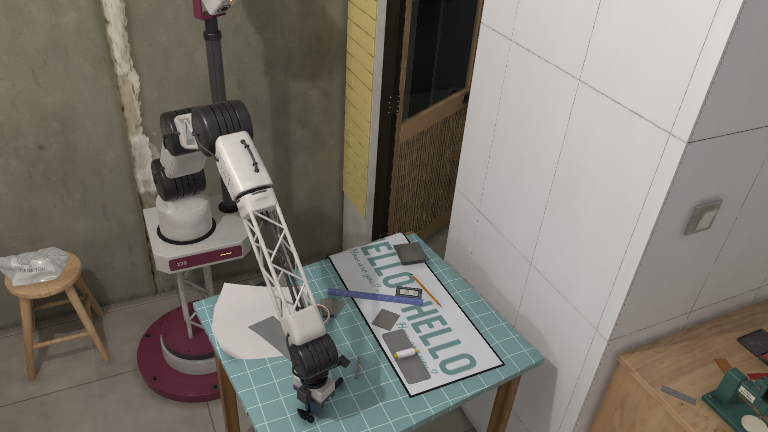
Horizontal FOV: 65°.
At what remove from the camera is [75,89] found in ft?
7.500

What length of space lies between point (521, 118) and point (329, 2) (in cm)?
114.9

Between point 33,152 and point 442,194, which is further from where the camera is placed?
point 442,194

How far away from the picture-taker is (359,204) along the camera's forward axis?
2909mm

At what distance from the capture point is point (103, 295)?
2.839 m

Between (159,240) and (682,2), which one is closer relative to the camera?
(682,2)

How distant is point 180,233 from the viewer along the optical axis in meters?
2.174

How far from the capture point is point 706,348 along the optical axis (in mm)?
1717

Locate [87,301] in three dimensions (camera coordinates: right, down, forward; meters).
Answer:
(-1.292, 0.372, 2.637)

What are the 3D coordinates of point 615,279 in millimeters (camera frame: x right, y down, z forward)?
(591, 162, 1545)

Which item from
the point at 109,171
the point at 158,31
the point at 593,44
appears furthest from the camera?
the point at 109,171

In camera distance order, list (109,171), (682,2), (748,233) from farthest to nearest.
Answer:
(109,171) > (748,233) > (682,2)

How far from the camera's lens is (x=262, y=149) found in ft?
9.081

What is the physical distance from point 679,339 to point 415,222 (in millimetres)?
1694

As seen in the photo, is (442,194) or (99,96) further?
(442,194)

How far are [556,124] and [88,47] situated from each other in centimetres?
170.2

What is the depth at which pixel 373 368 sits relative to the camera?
5.610ft

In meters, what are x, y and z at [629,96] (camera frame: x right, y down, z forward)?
(0.562, -0.274, 1.386)

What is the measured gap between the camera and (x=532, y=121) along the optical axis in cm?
172.4

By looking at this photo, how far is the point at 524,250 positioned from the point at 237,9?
1.452 metres

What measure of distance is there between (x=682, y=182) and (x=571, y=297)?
19.71 inches

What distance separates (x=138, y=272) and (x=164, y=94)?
903 millimetres

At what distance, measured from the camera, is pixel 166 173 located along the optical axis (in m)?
2.029
